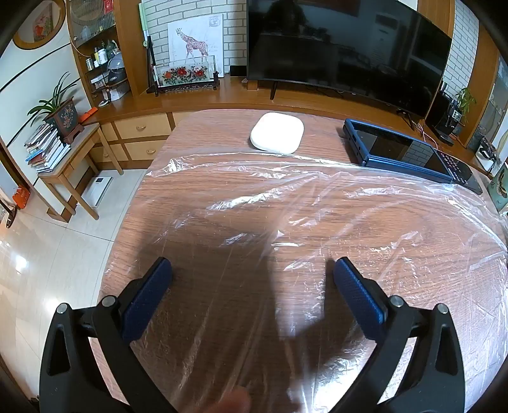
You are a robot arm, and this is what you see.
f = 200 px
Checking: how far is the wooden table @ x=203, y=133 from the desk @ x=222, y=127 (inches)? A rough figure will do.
1 inch
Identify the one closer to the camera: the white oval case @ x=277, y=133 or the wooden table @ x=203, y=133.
the white oval case
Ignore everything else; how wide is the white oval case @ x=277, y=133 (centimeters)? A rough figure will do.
5 centimeters
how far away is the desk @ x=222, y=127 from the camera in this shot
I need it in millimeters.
198 millimeters
